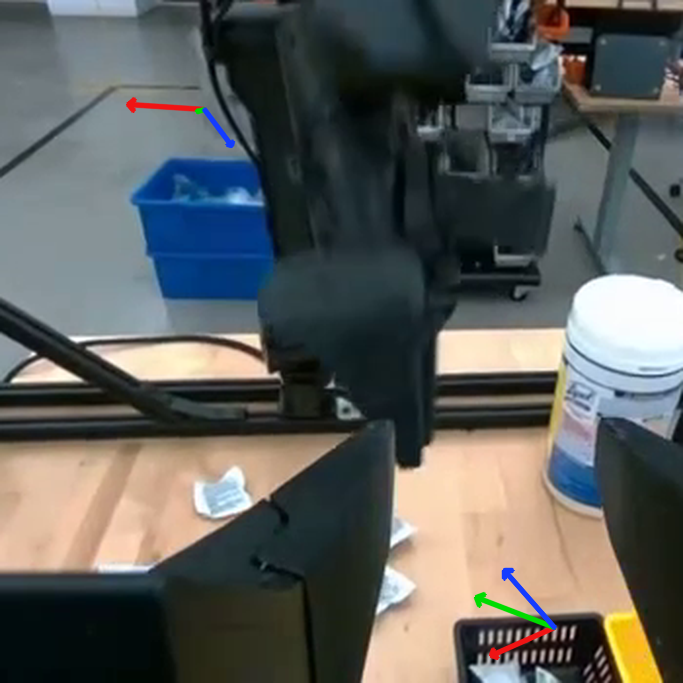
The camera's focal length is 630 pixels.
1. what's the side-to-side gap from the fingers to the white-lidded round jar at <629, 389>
Just about 151 mm to the right.
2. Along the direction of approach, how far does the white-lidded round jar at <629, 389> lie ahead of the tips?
Looks like 375 mm.
